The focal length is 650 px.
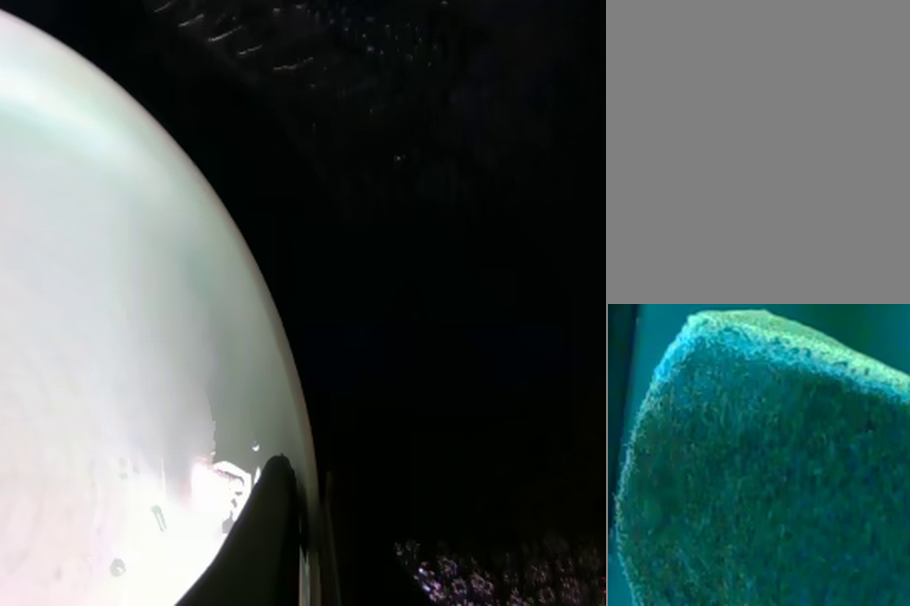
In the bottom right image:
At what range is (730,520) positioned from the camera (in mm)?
84

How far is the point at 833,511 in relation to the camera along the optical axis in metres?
0.079

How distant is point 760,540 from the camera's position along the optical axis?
8.2 cm

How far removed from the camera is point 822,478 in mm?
79

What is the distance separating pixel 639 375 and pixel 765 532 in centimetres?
18.0

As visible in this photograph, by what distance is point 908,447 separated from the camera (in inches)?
3.08

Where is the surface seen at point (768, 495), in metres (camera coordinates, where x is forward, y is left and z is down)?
(0.082, -0.001, 0.005)

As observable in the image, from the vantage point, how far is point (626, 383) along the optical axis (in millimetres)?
249

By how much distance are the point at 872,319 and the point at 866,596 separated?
18.5cm

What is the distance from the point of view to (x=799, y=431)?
81mm

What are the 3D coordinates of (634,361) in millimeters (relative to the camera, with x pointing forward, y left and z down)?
(251, 45, -34)

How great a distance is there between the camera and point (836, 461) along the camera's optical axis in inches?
3.12

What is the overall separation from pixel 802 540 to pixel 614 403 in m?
0.176

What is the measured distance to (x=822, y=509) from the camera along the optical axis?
0.259ft

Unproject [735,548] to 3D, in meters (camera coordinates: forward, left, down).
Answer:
(0.084, 0.003, 0.012)
